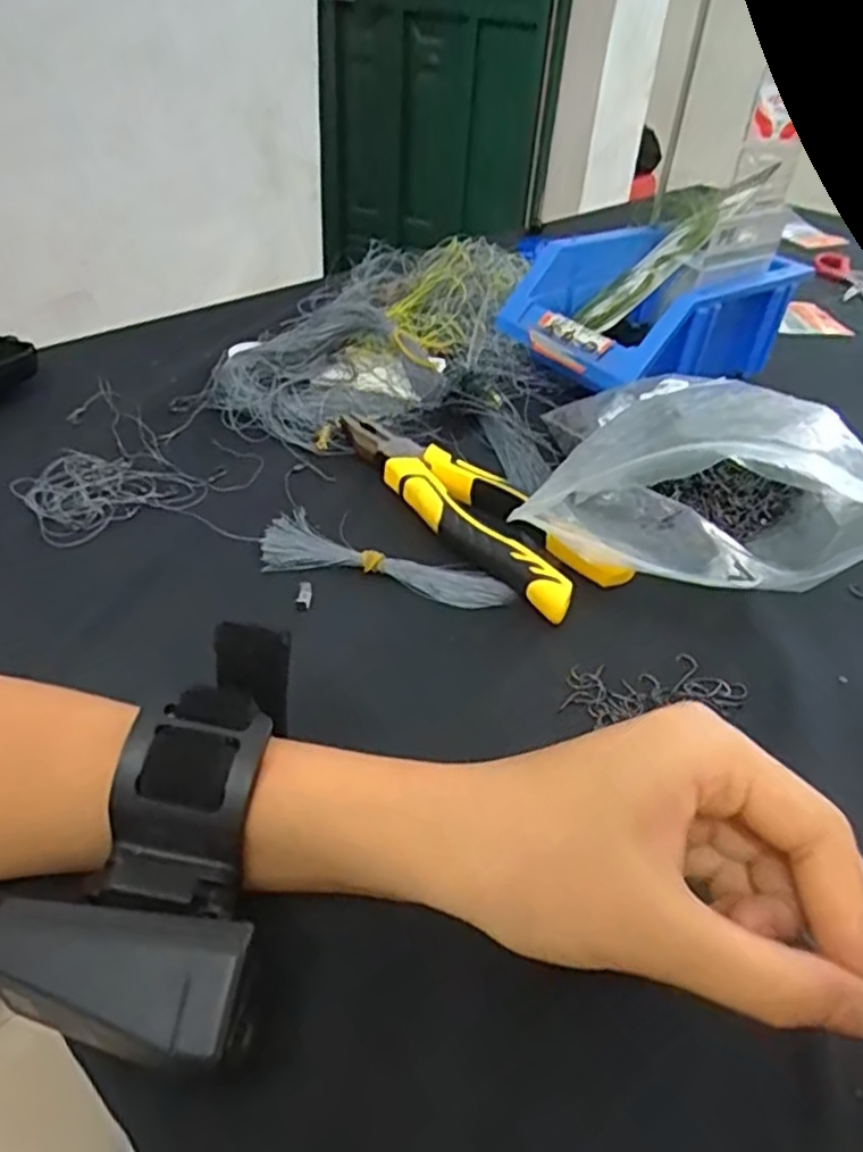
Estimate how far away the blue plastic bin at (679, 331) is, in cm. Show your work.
Opposite edges: (496, 316), (796, 292)
Real size across the view ≈ 21.3 cm
Size in pixels = √((796 − 496)² + (316 − 292)²) = 301 px
Focal length ≈ 750 px
Depth = focal length × real size / size in pixels = 750 × 21.3 / 301 = 53.1 cm
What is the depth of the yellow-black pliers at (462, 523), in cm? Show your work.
Opposite edges: (359, 420), (603, 588)
Real size across the view ≈ 15.4 cm
Size in pixels = √((603 − 359)² + (588 − 420)²) = 296 px
Depth = focal length × real size / size in pixels = 750 × 15.4 / 296 = 39.0 cm
